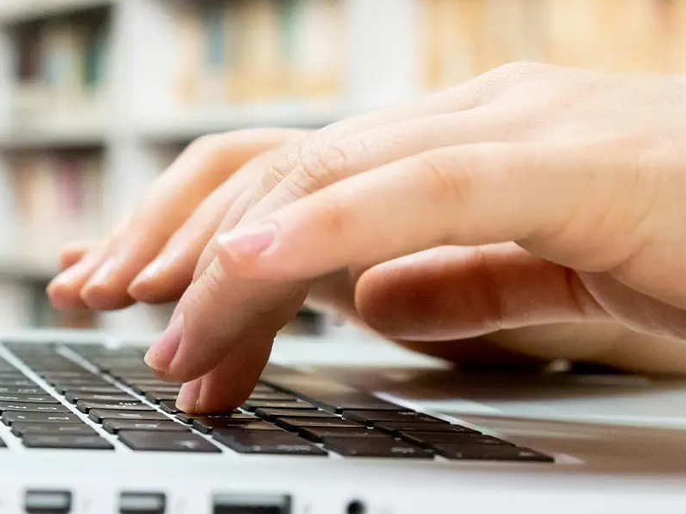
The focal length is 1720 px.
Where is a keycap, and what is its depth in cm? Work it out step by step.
Position in the image: (265, 443)
Edge pixels: (212, 436), (325, 451)
Size in the image = √((325 - 212)² + (451 - 436)²) = 114 px
Physical size ≈ 1.8 cm
Distance from the camera = focal length · physical size / size in the image = 1720 · 1.8 / 114 = 27.2 cm
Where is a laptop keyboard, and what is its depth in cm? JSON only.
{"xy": [152, 415], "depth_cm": 30.1}
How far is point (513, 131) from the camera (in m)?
0.29
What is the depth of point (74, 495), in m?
0.25
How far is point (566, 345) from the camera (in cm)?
39.0
